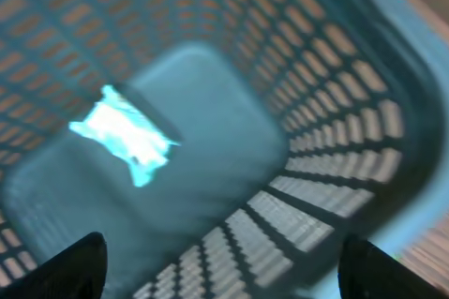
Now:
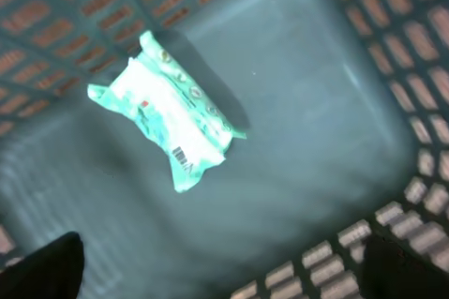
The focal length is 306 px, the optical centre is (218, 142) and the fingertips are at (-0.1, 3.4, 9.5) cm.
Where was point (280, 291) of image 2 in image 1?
[212, 248]
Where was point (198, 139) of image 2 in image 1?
[147, 148]
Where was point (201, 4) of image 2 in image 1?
[140, 65]
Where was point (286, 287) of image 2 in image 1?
[215, 242]
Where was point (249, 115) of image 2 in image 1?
[182, 132]
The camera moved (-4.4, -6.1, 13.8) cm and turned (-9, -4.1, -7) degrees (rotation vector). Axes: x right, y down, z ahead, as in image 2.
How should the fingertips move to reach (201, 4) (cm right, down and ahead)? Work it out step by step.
Match in image 1: (140, 65)
Lens distortion: small
Corrected for the turn = (140, 65) rotated by (9, 4.1, 7) degrees = (173, 5)
Parallax in x = 173 - 201 = -28 px
Pixels from centre = 173 - 218 = -45 px
Depth = (focal length * move right - pixels from centre * move ahead) / parallax = (306 * (-4.4) - (-45) * 13.8) / (-28) = (-1346.4 - (-621)) / (-28) = -725.4 / (-28) = 25.9 cm
Right of the camera: about -1.5 cm
Down from the camera: about -11.9 cm
From the fingertips = (right, down, depth) - fingertips = (-1.5, -11.9, 25.9) - (-0.1, 3.4, 9.5) = (-1.4, -15.3, 16.4) cm
Is that point where the fingertips would close? no
